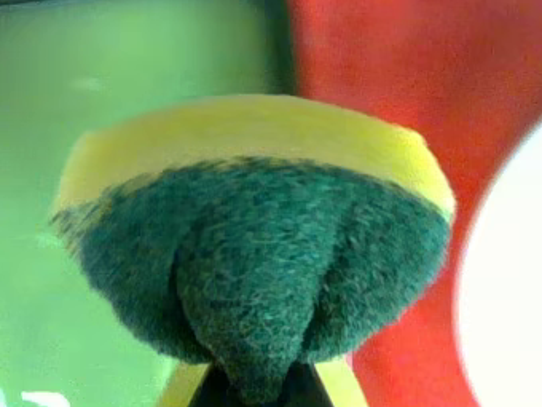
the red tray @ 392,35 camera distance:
198 millimeters
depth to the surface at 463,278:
220 millimeters
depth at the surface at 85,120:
193 millimeters
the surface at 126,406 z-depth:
223 millimeters
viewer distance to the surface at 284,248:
72 millimeters
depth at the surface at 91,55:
188 millimeters
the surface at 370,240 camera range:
75 millimeters
